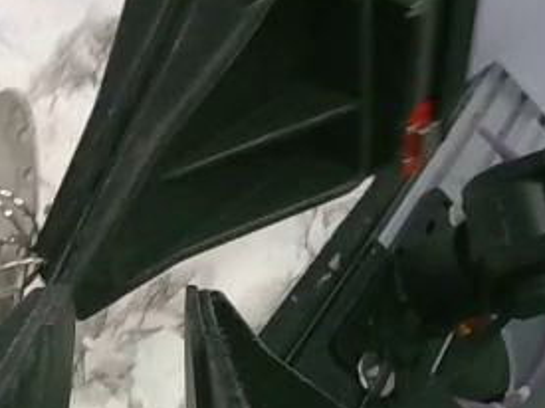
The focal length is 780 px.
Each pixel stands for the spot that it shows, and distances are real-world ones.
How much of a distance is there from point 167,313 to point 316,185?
276 millimetres

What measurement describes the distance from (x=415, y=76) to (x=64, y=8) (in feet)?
1.228

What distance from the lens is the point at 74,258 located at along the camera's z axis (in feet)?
0.540

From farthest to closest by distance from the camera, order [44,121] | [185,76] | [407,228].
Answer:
[407,228] → [44,121] → [185,76]

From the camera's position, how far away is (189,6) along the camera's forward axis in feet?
0.535

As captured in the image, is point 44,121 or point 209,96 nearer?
point 209,96

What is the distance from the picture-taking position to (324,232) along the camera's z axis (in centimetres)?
55.8

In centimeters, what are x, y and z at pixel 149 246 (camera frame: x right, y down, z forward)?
(-2.8, 1.0, 17.5)

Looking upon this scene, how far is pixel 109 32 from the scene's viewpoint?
0.511m

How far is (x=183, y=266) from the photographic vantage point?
1.541 feet

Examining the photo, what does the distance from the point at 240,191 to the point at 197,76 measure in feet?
0.131

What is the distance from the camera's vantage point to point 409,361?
0.547 meters

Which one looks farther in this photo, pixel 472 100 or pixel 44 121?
pixel 472 100

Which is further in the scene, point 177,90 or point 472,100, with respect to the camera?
point 472,100

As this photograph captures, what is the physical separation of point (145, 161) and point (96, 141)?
0.015m

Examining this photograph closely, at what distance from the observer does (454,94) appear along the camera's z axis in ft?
0.618

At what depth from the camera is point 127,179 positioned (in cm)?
16.1

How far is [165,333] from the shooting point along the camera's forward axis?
442mm

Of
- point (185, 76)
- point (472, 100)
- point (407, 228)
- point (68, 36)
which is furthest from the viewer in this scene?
point (472, 100)

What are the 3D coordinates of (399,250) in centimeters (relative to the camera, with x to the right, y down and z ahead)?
(9.0, 3.4, 58.2)

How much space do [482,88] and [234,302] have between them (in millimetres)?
391

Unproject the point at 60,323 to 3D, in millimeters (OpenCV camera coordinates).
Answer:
(-35, 20, 126)

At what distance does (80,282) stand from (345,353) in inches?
14.59
